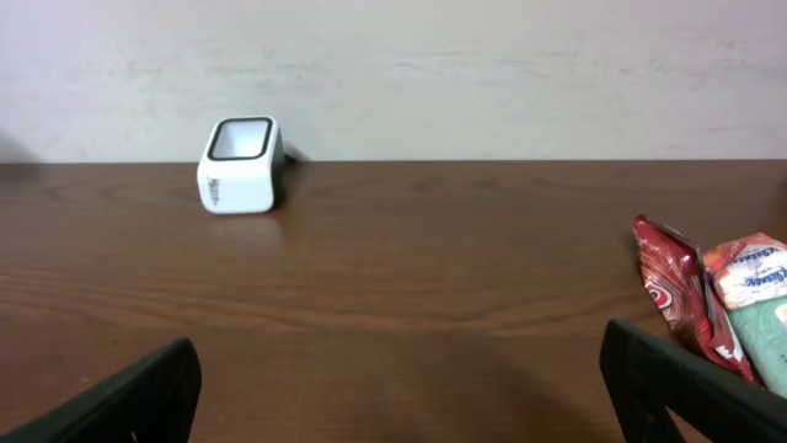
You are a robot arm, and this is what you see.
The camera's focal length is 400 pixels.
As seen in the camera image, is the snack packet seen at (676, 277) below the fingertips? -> no
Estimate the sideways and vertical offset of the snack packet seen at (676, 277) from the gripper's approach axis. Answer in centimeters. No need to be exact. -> 24 centimeters right; 11 centimeters down
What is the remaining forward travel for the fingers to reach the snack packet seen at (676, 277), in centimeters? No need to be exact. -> 22 centimeters
